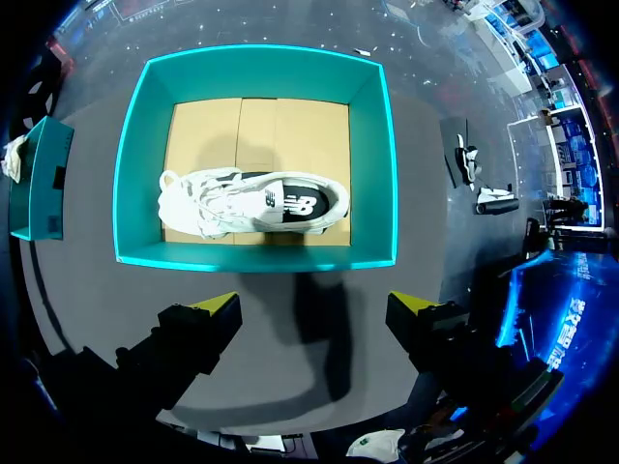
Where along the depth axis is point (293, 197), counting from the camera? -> Point (293, 197) sits about 0.30 meters away.
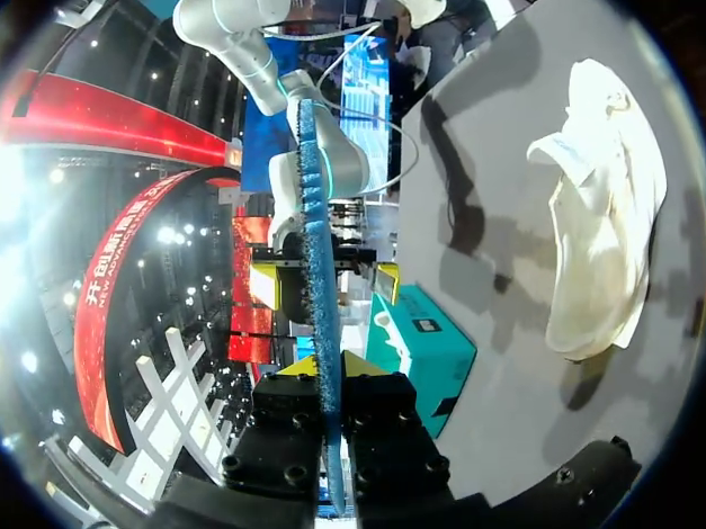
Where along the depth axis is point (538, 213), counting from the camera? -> Point (538, 213) sits about 0.25 meters away.
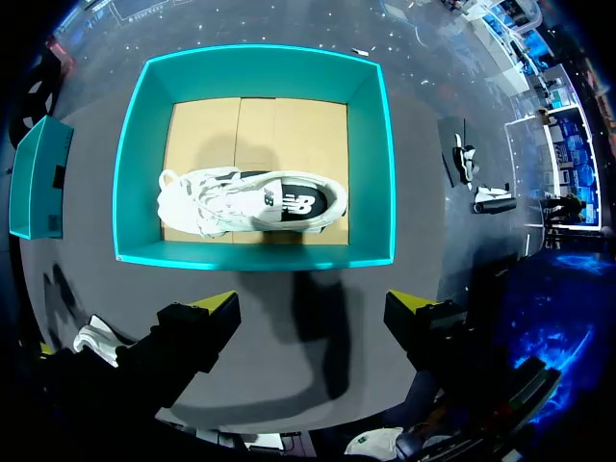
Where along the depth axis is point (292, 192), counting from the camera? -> Point (292, 192) sits about 0.30 meters away.
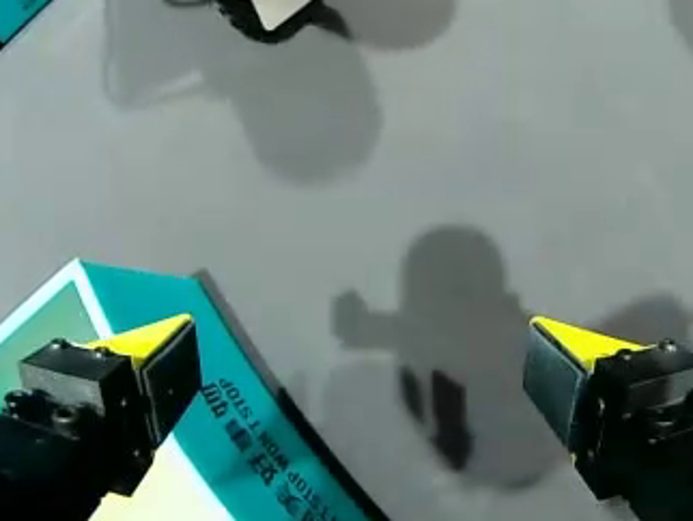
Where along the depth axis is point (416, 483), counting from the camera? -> Point (416, 483) sits about 0.31 meters away.
